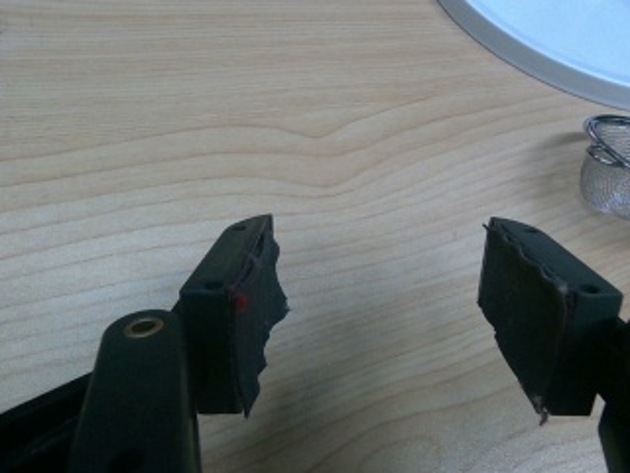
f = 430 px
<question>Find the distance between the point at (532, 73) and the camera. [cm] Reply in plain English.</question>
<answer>In this image, the depth of the point at (532, 73) is roughly 21.1 cm.</answer>
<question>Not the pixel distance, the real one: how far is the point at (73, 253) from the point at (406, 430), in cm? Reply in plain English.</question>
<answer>The vector from the point at (73, 253) to the point at (406, 430) has a length of 11.5 cm.</answer>
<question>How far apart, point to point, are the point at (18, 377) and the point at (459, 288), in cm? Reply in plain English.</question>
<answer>The 3D distance between the point at (18, 377) and the point at (459, 288) comes to 13.4 cm.</answer>
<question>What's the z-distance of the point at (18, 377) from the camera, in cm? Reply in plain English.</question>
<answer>Relative to the camera, the point at (18, 377) sits at a depth of 11.9 cm.</answer>
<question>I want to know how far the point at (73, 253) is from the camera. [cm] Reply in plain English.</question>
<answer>The z-distance from the camera to the point at (73, 253) is 13.9 cm.</answer>
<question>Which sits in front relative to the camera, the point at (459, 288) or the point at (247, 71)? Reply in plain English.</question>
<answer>Out of the point at (459, 288) and the point at (247, 71), closest to the camera is the point at (459, 288).</answer>
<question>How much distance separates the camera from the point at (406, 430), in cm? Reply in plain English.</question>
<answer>The point at (406, 430) lies at roughly 12.0 cm from the camera.</answer>
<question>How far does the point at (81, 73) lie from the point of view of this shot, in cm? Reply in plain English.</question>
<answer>The point at (81, 73) appears at a camera distance of 17.9 cm.</answer>
